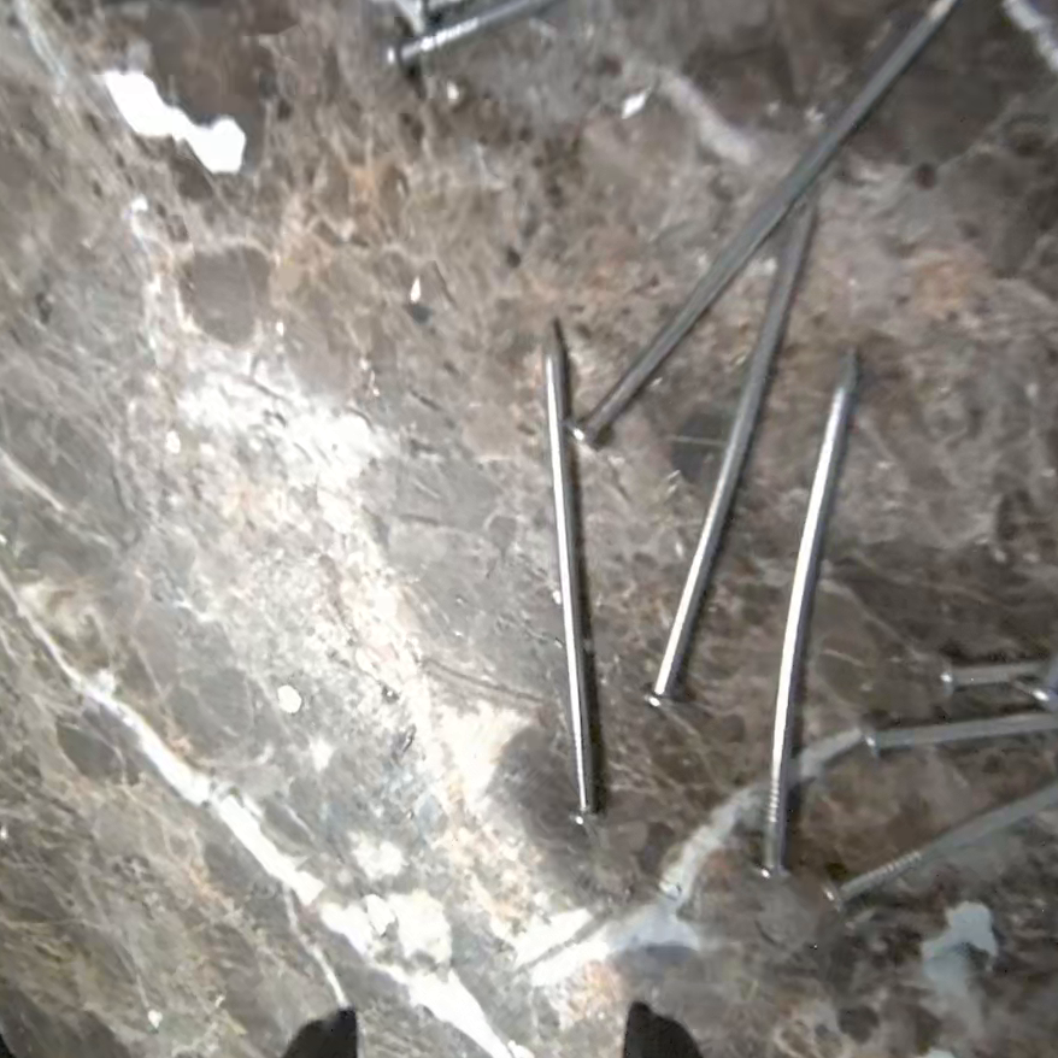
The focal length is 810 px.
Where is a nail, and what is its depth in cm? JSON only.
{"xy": [847, 382], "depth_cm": 11.7}
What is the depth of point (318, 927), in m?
0.151
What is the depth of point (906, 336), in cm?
11.6
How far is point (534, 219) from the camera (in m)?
0.127
